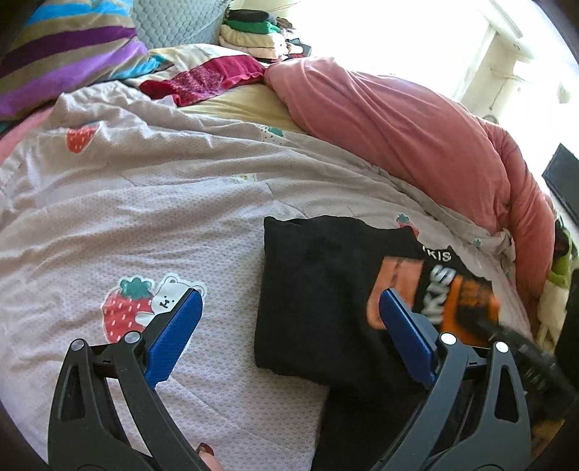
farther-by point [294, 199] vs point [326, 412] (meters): 0.178
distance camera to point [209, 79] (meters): 0.509
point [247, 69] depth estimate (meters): 0.661
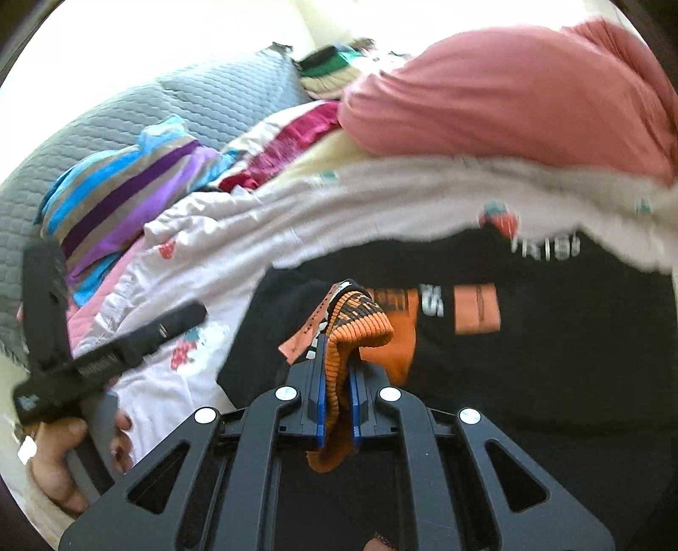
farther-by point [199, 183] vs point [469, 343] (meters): 0.430
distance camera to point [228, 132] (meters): 0.964
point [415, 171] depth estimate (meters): 0.409
